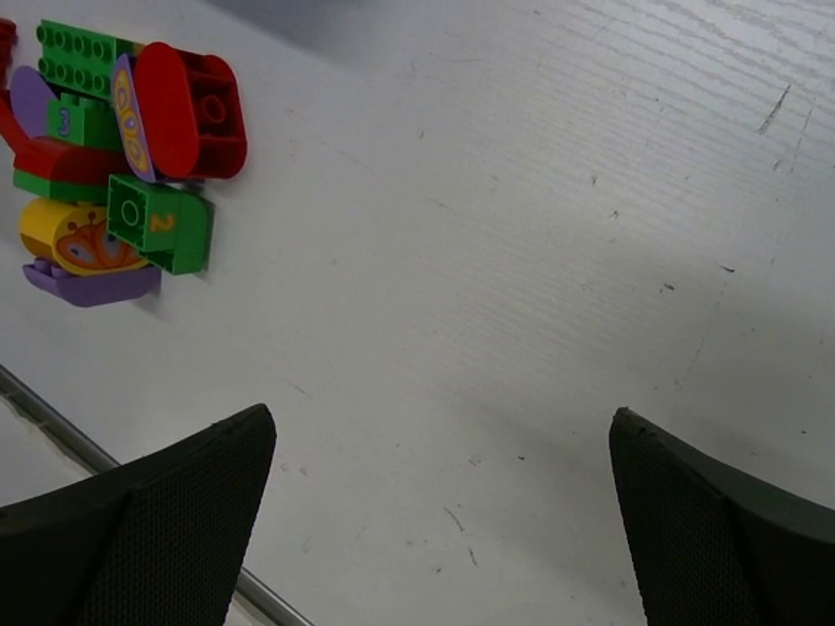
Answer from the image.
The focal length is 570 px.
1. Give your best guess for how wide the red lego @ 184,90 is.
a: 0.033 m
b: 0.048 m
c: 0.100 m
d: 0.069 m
b
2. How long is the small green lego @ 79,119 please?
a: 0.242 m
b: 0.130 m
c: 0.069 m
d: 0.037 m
d
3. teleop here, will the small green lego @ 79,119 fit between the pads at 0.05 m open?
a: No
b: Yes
b
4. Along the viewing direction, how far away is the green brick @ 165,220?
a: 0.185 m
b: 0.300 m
b
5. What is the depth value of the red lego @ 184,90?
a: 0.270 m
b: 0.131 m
a
